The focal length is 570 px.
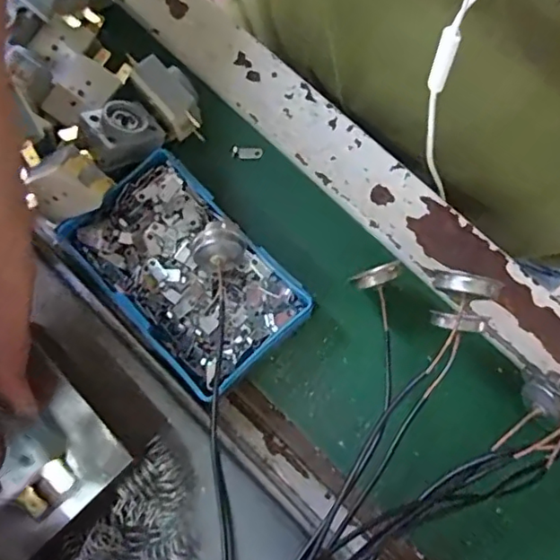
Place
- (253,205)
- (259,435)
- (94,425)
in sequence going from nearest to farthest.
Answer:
(94,425), (259,435), (253,205)

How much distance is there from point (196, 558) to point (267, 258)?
139 mm

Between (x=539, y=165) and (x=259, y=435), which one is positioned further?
(x=539, y=165)

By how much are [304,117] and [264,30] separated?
0.395 feet

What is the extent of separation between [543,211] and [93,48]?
274 mm

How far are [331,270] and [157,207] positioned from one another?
3.81 inches

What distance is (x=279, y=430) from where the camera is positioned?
28.6 centimetres

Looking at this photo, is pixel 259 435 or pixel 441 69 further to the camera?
pixel 259 435

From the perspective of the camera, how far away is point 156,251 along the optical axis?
294mm

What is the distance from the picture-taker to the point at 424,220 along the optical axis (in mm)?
302

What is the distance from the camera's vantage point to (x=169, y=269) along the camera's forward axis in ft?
0.956

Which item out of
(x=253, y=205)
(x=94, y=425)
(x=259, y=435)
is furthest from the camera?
(x=253, y=205)

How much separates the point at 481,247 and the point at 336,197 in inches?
3.21

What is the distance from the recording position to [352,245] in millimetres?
303

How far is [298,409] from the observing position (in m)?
0.289

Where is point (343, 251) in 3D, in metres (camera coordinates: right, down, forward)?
(0.034, -0.015, 0.303)

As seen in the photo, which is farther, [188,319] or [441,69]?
[188,319]

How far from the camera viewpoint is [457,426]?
29.2 centimetres

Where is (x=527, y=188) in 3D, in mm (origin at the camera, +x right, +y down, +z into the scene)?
(143, -53, 328)

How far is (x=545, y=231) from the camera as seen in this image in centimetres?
34.6

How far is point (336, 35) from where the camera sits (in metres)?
0.304

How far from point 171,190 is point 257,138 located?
0.195 ft

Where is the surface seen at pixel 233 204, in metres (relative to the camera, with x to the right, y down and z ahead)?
(-0.026, -0.042, 0.312)
